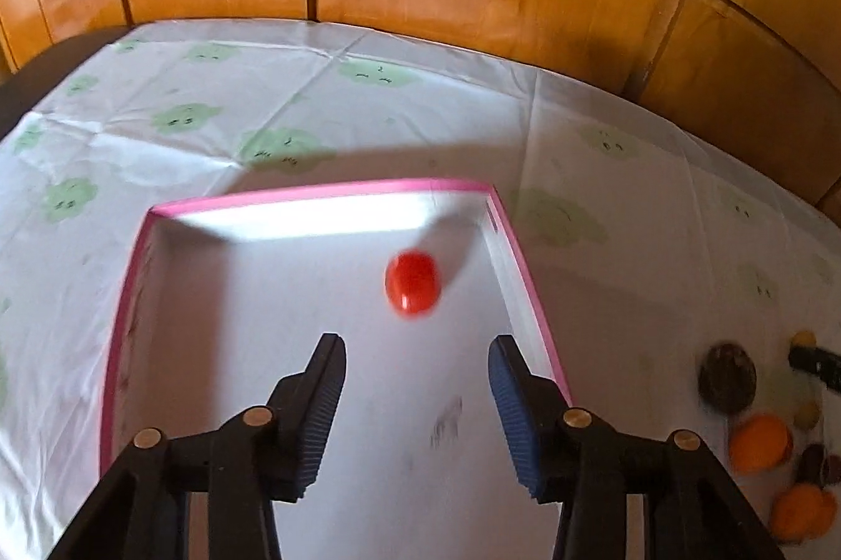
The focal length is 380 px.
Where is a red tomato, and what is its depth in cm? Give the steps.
Pixel: (409, 281)
Edges: (405, 251), (418, 313)
Apparent size = √((418 - 405)² + (313 - 251)²) = 63 px
True size ≈ 2.9 cm
Distance from the camera = focal length · true size / apparent size = 380 · 2.9 / 63 = 17.5 cm
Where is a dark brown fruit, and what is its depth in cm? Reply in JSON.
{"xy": [728, 380], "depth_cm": 15.3}
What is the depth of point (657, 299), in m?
0.203
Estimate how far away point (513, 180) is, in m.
0.245
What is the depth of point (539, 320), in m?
0.152
